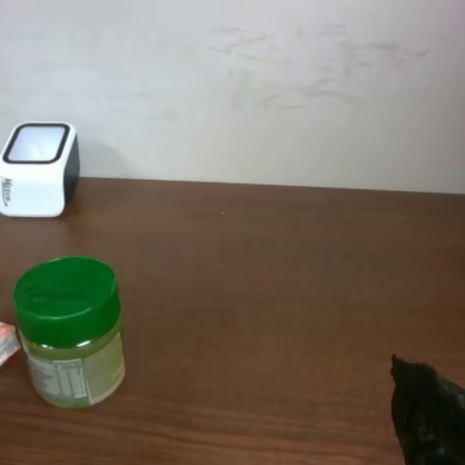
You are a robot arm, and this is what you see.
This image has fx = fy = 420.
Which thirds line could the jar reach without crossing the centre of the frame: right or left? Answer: left
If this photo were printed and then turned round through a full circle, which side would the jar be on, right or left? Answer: left
